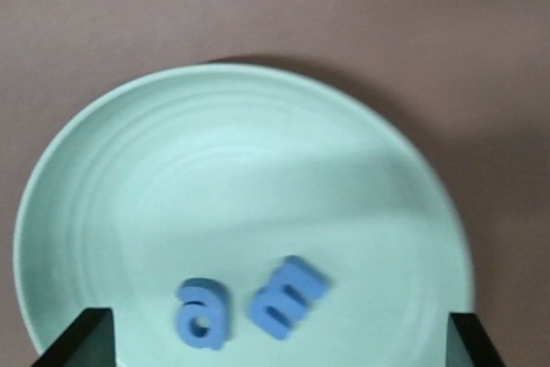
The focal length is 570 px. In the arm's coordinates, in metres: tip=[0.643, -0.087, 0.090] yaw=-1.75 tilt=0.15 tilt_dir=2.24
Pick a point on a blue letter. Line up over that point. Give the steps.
Blue letter: pixel (201, 318)
Spot straight below the gripper: (314, 224)
Gap right in the image ≈ -0.056 m
Gap up in the image ≈ -0.050 m
Image right, in the arm's axes = (cos(yaw), sin(yaw)) = (cos(-1.75), sin(-1.75)) = (-0.178, -0.984)
Image up, in the arm's axes = (-sin(yaw), cos(yaw)) = (0.984, -0.178)
Move = gap right * image right + gap up * image up = -0.056 * (-0.178, -0.984) + (-0.050) * (0.984, -0.178) = (-0.039, 0.064) m
Goal = tip + move = (0.643, -0.087) + (-0.039, 0.064) = (0.604, -0.023) m
Length of the move = sqrt((-0.039)^2 + 0.064^2) = 0.075 m
Lined up before the move (within 0.02 m)? 0.075 >= 0.02, so no
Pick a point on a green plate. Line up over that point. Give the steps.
Green plate: pixel (201, 171)
Spot straight below the gripper: (314, 224)
Gap right in the image ≈ -0.051 m
Gap up in the image ≈ 0.024 m
Image right, in the arm's axes = (cos(yaw), sin(yaw)) = (cos(-1.75), sin(-1.75)) = (-0.178, -0.984)
Image up, in the arm's axes = (-sin(yaw), cos(yaw)) = (0.984, -0.178)
Move = gap right * image right + gap up * image up = -0.051 * (-0.178, -0.984) + 0.024 * (0.984, -0.178) = (0.033, 0.046) m
Goal = tip + move = (0.643, -0.087) + (0.033, 0.046) = (0.676, -0.041) m
Length of the move = sqrt(0.033^2 + 0.046^2) = 0.057 m
Lined up before the move (within 0.02 m)? 0.057 >= 0.02, so no
